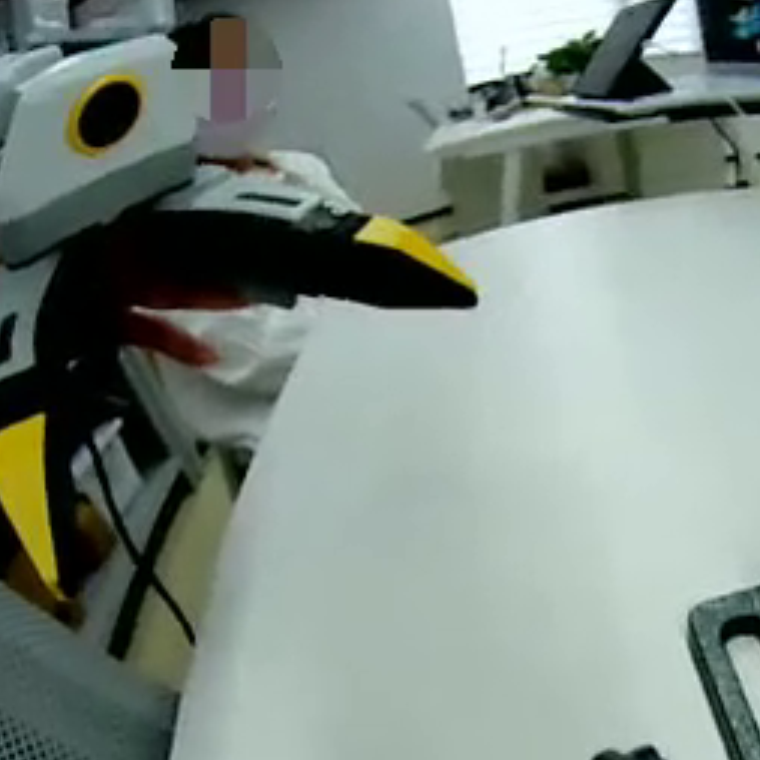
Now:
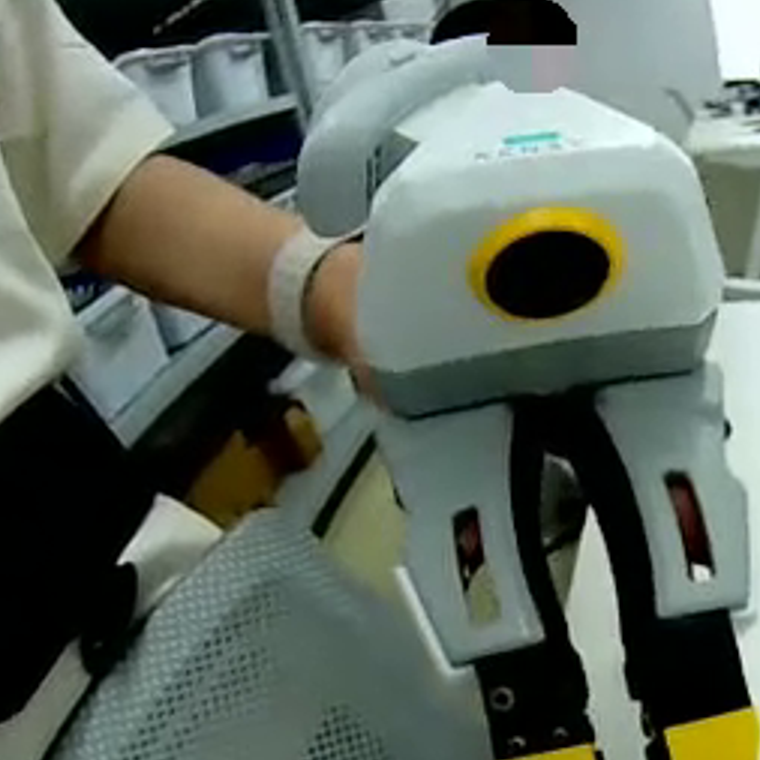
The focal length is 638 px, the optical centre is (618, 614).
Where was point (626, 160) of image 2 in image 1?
moved
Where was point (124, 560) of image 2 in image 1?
out of view
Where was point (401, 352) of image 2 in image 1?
moved
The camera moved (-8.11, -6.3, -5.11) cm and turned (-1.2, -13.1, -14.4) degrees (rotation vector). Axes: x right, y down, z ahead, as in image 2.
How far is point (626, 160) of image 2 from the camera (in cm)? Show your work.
In image 1: it moved, so can't triangulate
Depth by eye ≈ 8.3 cm
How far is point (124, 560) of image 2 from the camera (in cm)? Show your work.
In image 1: out of view, so can't triangulate
Depth by eye ≈ 16.1 cm
